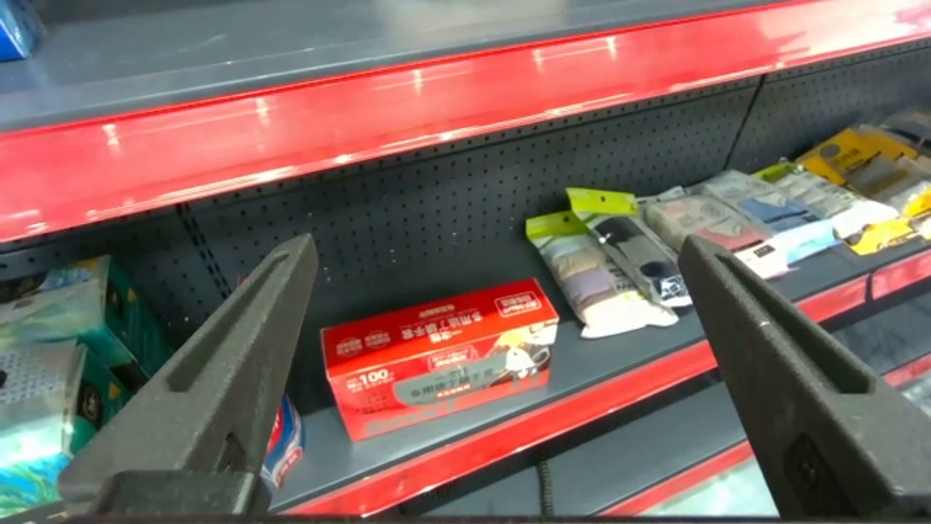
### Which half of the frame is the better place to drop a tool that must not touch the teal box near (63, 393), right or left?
Right

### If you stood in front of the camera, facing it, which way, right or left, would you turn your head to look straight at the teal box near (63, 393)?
Right

